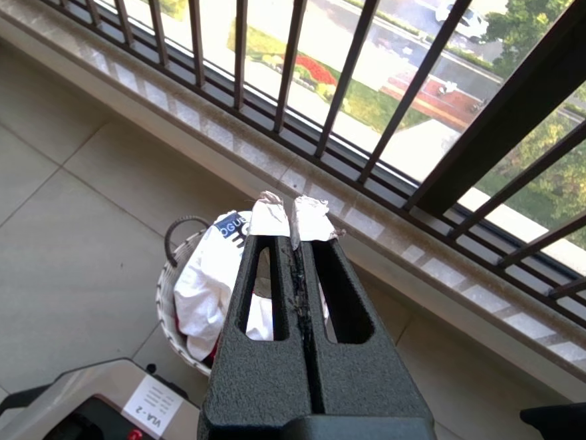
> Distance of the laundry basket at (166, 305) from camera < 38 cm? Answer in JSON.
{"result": false}
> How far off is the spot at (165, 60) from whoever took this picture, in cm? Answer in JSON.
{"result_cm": 116.1}
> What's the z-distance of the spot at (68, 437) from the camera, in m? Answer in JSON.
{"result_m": 0.893}
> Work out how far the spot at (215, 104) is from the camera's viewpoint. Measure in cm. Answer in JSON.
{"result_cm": 117.0}
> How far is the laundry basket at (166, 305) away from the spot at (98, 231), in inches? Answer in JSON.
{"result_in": 19.3}
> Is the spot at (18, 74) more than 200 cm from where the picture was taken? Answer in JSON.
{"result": false}
